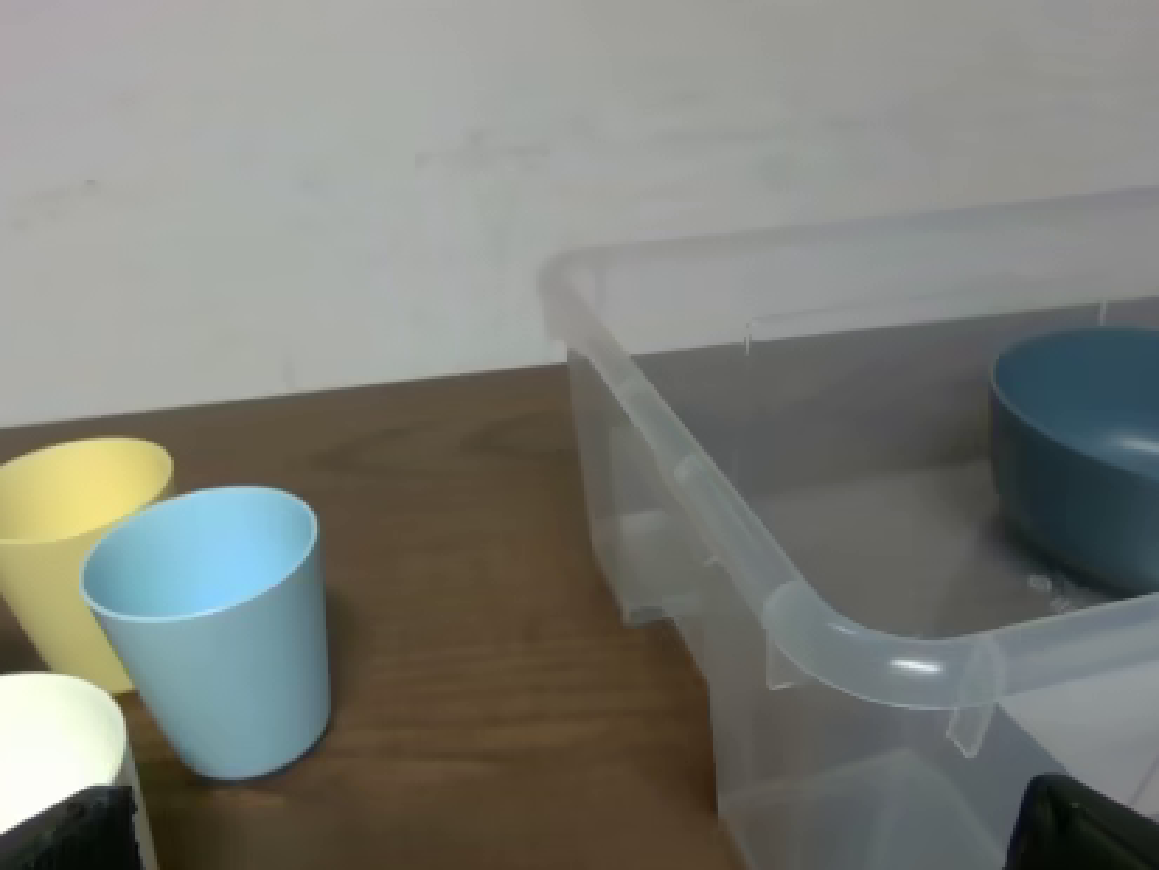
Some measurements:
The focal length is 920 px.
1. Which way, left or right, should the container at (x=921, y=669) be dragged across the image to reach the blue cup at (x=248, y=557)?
Left
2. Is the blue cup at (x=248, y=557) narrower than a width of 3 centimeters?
Nope
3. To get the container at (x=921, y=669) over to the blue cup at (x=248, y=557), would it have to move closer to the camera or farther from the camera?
Farther
